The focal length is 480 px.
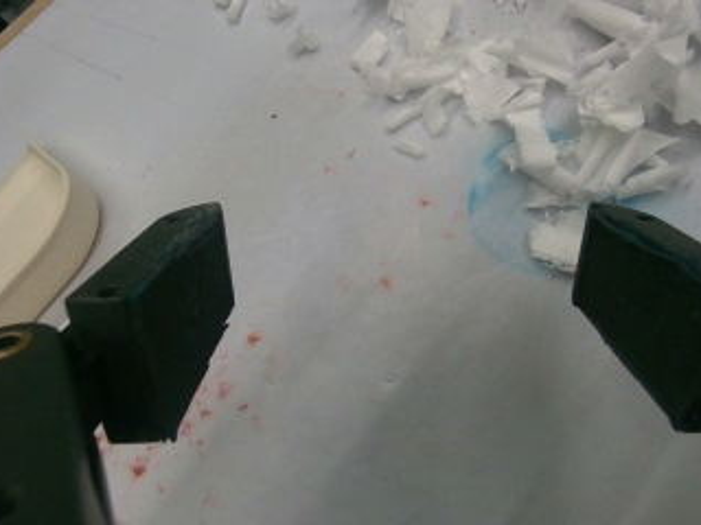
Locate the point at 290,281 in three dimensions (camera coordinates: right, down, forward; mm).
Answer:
(-19, 6, 157)

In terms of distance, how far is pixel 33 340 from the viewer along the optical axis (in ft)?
0.235

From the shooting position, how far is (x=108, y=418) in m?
0.077

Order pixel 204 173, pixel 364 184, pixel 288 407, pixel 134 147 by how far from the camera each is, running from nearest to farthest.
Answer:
1. pixel 288 407
2. pixel 364 184
3. pixel 204 173
4. pixel 134 147

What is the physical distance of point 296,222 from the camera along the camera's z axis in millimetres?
168

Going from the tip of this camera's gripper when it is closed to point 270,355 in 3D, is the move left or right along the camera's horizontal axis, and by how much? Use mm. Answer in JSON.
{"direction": "left", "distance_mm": 35}

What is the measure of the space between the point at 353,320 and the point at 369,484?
0.147ft

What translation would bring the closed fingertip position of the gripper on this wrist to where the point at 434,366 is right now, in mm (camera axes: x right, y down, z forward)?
(11, 32, 19)

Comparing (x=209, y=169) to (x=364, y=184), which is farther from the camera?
(x=209, y=169)

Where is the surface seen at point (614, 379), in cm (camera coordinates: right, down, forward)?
(6.2, 2.8, 10.8)

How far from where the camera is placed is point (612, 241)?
8.8cm

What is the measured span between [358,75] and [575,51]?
0.082 metres

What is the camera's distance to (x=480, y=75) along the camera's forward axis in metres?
0.162

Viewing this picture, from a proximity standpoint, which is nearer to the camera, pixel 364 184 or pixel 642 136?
pixel 642 136

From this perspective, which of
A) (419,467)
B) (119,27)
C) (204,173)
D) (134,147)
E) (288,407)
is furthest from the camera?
(119,27)

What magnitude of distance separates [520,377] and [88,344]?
0.307 feet

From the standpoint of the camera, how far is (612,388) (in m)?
0.107

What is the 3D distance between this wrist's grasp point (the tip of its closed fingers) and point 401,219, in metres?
0.045

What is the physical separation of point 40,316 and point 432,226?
158mm

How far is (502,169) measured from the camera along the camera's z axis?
146 mm

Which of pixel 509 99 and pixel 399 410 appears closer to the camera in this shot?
pixel 399 410

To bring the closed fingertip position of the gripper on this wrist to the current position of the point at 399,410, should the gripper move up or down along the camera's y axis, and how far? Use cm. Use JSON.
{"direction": "down", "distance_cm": 4.3}

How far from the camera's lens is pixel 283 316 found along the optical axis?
152 millimetres

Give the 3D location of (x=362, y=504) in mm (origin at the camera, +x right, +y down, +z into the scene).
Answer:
(3, 60, 117)

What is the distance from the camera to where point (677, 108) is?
123mm

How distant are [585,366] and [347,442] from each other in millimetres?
63
